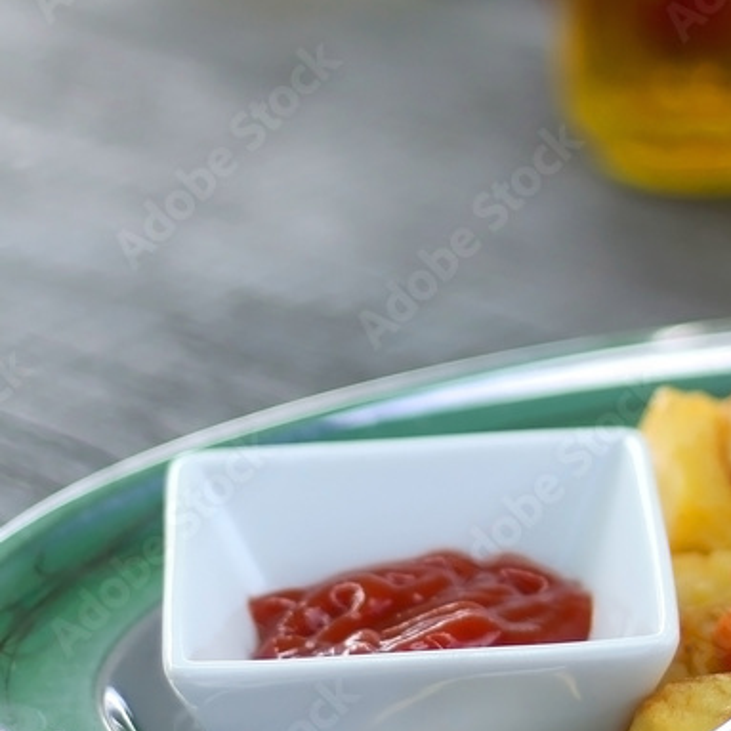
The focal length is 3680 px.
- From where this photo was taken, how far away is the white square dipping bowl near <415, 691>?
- Approximately 56.0 cm
